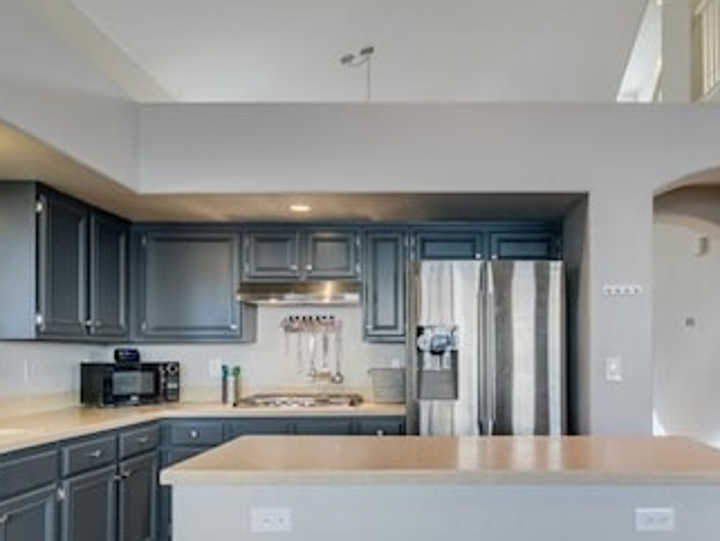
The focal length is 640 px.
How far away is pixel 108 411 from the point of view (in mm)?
3861

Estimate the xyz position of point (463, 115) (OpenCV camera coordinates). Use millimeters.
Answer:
(563, -801, 3469)

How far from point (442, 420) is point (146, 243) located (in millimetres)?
2299

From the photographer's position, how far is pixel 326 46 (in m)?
4.89

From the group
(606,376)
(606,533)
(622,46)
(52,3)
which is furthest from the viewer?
(622,46)

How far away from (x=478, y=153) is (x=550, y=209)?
0.66 metres

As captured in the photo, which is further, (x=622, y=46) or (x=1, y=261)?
(x=622, y=46)

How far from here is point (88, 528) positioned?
3065 millimetres

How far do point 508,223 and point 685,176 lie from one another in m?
1.13

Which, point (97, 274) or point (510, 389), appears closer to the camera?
point (510, 389)

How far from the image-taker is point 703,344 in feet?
14.0

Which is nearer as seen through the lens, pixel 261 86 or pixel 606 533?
pixel 606 533

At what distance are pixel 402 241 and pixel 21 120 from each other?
2.20 metres

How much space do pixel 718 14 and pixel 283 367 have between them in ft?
12.2

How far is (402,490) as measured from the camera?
1.70 metres

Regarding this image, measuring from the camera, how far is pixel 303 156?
11.8ft

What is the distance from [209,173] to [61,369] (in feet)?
5.10

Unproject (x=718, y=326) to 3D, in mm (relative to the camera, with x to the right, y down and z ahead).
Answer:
(2531, 391, 4243)

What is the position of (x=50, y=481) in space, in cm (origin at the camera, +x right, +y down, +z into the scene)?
(-128, 90, 280)

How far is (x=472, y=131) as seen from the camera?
346 centimetres

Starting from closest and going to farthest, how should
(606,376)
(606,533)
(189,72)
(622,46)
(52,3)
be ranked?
(606,533)
(606,376)
(52,3)
(189,72)
(622,46)

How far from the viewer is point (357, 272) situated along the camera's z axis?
4.24m

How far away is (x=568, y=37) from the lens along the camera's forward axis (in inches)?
227
